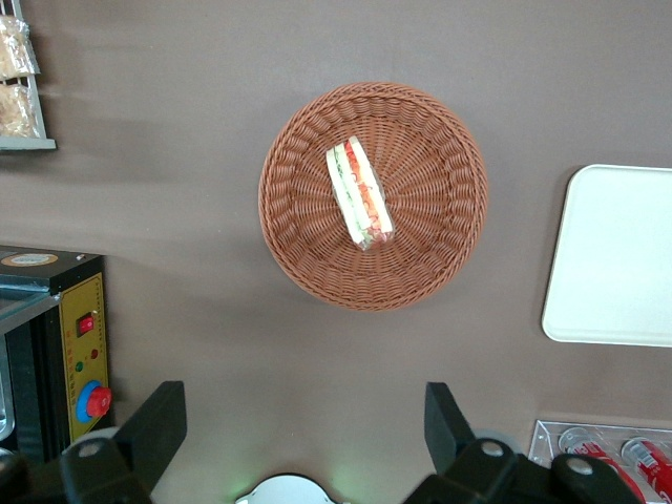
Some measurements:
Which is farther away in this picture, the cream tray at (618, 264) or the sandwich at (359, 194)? The cream tray sits farther back.
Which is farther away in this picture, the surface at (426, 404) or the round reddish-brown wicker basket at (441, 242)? The round reddish-brown wicker basket at (441, 242) sits farther back.
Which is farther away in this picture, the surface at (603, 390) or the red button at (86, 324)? The surface at (603, 390) sits farther back.
